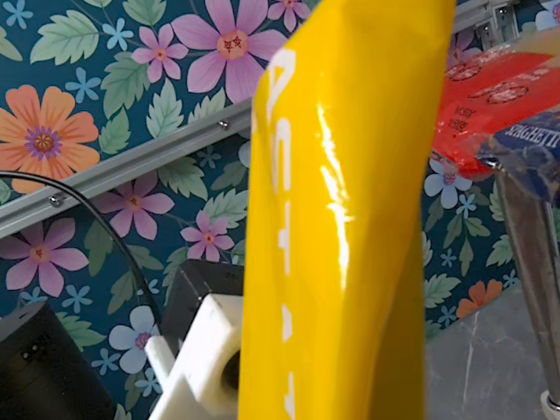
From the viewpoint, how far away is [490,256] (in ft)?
2.851

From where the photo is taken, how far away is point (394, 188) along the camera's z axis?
0.254ft

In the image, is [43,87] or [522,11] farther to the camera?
[522,11]

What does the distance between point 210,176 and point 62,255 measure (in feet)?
0.665

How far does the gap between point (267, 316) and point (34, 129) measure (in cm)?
60.5

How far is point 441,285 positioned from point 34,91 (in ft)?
2.080

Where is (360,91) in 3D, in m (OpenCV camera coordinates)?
(0.012, -0.016, 0.078)

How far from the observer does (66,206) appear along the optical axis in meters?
0.610

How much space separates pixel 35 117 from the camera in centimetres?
62.5

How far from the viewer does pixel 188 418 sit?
0.535 ft

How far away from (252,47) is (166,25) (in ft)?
0.353

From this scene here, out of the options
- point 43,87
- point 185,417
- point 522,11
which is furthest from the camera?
point 522,11

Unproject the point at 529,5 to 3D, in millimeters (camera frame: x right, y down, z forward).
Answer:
(348, -263, 738)

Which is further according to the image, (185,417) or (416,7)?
(185,417)

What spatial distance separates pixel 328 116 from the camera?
7.9 centimetres

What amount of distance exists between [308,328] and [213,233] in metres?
0.643

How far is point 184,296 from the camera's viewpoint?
0.559 ft

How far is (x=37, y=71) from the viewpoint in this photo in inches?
24.48

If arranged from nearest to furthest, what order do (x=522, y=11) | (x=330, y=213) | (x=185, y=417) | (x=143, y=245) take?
(x=330, y=213) → (x=185, y=417) → (x=143, y=245) → (x=522, y=11)

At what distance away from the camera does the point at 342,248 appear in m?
0.075

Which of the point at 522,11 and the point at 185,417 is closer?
the point at 185,417

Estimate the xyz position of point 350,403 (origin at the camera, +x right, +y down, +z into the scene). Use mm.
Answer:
(10, 26, 74)

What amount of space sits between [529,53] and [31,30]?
523mm
